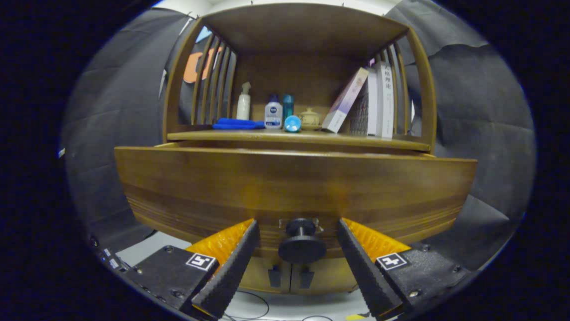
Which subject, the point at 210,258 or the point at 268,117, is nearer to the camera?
the point at 210,258

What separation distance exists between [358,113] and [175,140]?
0.533 metres

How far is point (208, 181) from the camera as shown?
136 mm

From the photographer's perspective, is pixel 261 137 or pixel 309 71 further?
pixel 309 71

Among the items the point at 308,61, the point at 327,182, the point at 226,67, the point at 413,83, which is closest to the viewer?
the point at 327,182

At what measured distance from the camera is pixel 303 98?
0.557 meters

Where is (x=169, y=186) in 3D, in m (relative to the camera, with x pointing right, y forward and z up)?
(-0.129, 0.141, -0.033)

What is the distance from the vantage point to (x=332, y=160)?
0.404ft

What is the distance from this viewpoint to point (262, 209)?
0.457 ft

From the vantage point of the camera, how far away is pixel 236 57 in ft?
1.618

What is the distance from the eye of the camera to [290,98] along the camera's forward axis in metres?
0.531

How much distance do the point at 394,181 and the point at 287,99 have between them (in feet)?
1.628

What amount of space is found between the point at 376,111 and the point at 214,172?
45.6cm

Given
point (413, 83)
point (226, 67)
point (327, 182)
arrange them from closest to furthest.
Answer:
point (327, 182), point (226, 67), point (413, 83)

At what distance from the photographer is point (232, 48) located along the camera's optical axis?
0.437 meters

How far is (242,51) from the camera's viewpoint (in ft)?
1.572

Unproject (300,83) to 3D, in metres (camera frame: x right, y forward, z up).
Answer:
(0.052, 0.541, 0.335)

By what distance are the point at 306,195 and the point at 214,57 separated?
51.2 cm

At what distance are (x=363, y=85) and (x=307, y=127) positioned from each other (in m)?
0.244

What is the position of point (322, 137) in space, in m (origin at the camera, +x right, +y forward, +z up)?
(0.058, 0.241, 0.041)

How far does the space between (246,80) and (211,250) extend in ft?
2.106

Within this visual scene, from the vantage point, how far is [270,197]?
136mm

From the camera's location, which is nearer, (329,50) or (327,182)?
(327,182)
